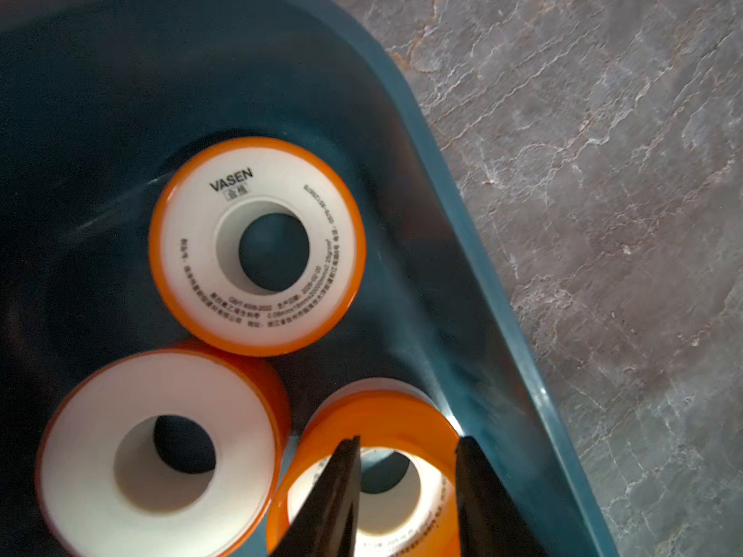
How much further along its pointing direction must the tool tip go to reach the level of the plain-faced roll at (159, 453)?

The fingertips would draw even with the plain-faced roll at (159, 453) after a forward move of 1.8 cm.

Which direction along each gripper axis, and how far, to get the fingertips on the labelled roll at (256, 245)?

The hand-frame displacement from the fingertips to the labelled roll at (256, 245) is 6.1 cm left, 4.1 cm up and 5.7 cm forward.

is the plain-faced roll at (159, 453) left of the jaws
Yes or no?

yes

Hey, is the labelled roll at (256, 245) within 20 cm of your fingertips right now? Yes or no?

yes

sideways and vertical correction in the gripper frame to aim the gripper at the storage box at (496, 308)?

The sideways and vertical offset from the gripper's axis to the storage box at (496, 308) is 2.3 cm right and 4.5 cm up.

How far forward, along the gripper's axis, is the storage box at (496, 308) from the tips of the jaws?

The storage box at (496, 308) lies ahead of the gripper tips, along the gripper axis, by 0.6 cm.

